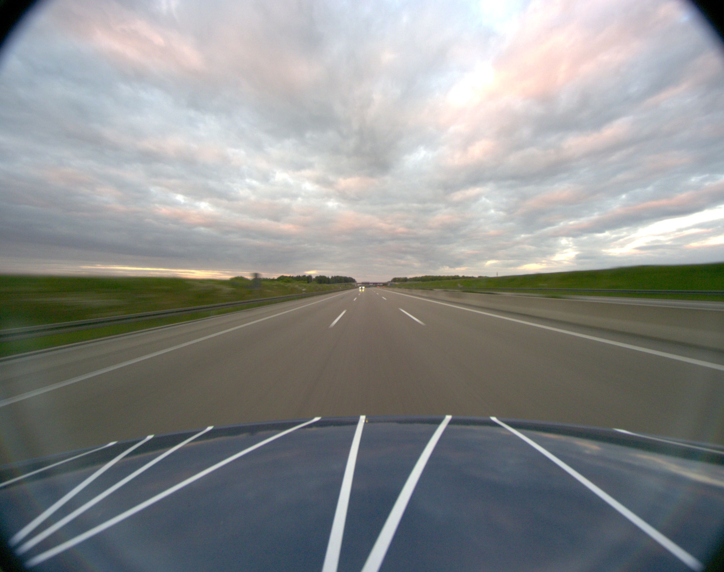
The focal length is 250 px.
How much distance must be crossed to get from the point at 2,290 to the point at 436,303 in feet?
75.2

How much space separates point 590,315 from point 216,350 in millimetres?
11330

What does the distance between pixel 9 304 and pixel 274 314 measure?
10.2m

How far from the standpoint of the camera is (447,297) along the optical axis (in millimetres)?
22496

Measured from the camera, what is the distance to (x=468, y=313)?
45.4 feet

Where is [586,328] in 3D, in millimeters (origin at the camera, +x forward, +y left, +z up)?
(7941, -6968, -1240)

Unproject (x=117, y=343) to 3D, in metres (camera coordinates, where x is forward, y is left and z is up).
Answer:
(8.58, 8.30, -1.83)

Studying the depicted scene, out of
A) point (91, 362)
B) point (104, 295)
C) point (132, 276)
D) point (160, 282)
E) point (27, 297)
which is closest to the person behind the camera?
point (91, 362)

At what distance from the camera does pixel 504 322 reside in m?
10.4

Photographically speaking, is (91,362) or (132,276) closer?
(91,362)

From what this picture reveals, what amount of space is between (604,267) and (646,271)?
25.9 feet

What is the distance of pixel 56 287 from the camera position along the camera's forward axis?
11798mm

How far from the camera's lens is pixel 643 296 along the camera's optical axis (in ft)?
83.7

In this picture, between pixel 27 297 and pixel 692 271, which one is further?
pixel 692 271

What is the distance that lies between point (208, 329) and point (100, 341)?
317 centimetres

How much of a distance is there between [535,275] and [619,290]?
24546 mm

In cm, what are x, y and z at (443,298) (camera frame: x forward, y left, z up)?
(2325, -731, -91)

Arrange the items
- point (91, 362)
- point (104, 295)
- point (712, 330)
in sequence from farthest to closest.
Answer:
point (104, 295)
point (91, 362)
point (712, 330)

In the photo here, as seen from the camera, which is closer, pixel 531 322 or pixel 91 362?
pixel 91 362

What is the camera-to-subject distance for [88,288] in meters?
12.7

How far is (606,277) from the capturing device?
32.9 metres

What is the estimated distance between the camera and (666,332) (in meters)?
5.95

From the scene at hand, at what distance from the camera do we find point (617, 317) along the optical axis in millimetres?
7181
